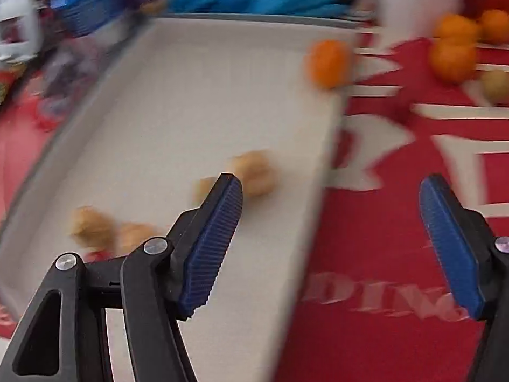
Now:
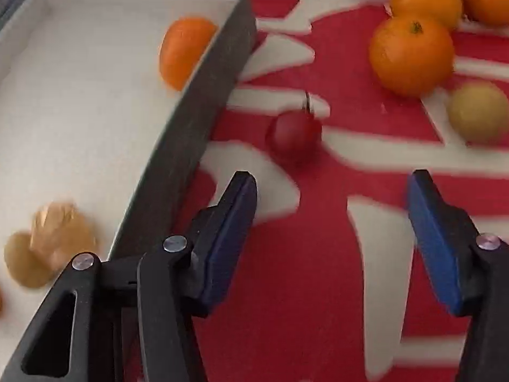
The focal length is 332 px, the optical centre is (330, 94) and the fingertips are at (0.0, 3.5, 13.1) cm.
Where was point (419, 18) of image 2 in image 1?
[457, 40]
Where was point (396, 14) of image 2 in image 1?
[441, 39]
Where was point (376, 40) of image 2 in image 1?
[435, 53]
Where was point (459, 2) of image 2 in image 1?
[477, 30]
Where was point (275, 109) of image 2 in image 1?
[380, 94]
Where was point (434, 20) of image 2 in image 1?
[466, 41]
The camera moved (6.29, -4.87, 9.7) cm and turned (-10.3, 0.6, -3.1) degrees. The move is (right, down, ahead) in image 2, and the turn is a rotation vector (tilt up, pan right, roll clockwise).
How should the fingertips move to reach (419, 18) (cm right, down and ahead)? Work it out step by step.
Same point in image 1: (457, 40)
Lens distortion: too large to triangulate
Depth: about 13.8 cm
Right of the camera: about 3.9 cm
Down from the camera: about -3.3 cm
From the fingertips = (right, down, depth) - fingertips = (3.9, -3.3, 13.8) - (0.0, 3.5, 13.1) = (3.9, -6.8, 0.7) cm
If I closed now, would that point be between the fingertips? no
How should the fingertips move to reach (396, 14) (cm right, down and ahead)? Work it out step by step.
Same point in image 1: (441, 39)
Lens distortion: too large to triangulate
Depth: about 15.9 cm
Right of the camera: about 3.3 cm
Down from the camera: about -4.0 cm
From the fingertips = (right, down, depth) - fingertips = (3.3, -4.0, 15.9) - (0.0, 3.5, 13.1) = (3.3, -7.5, 2.8) cm
If I closed now, would that point be between the fingertips? no
